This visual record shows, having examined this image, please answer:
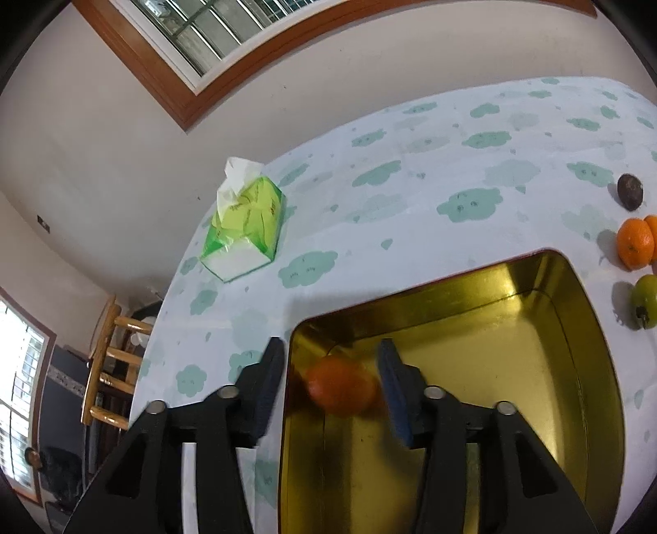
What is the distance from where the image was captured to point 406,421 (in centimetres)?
6.8

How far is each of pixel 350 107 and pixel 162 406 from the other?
0.75m

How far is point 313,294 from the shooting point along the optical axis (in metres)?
0.24

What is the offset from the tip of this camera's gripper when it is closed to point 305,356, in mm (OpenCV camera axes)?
(-16, 16, 28)

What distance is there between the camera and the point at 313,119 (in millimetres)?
635

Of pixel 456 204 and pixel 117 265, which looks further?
pixel 117 265

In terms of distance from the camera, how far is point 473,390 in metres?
0.13

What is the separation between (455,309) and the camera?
153 millimetres

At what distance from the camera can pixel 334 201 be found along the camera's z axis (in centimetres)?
31.2

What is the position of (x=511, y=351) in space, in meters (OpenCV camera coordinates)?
(0.116, 0.046, 0.126)

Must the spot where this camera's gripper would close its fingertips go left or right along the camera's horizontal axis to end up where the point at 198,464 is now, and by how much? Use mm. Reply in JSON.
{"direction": "left", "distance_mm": 32}

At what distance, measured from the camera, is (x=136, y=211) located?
96.4 cm

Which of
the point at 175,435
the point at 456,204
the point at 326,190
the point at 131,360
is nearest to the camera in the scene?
the point at 175,435

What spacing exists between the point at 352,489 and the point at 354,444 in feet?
0.11

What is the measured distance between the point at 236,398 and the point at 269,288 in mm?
212

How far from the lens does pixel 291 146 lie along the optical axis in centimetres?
71.3

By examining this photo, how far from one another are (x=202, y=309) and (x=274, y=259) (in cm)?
13.6

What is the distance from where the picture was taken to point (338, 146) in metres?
0.41

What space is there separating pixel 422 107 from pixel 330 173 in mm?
226

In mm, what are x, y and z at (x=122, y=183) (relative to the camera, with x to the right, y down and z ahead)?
(-966, -441, 816)

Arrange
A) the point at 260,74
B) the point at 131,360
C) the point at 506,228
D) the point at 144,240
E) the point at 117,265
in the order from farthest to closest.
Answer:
the point at 117,265
the point at 144,240
the point at 131,360
the point at 260,74
the point at 506,228

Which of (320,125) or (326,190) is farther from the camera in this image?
(320,125)

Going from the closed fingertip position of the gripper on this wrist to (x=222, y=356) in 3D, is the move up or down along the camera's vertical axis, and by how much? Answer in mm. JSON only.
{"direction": "down", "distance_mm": 53}

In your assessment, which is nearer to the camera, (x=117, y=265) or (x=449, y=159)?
(x=449, y=159)

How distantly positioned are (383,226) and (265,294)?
0.15 metres

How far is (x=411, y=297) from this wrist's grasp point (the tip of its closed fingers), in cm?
5.3

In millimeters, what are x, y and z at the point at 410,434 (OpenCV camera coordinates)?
(24, 47, 63)
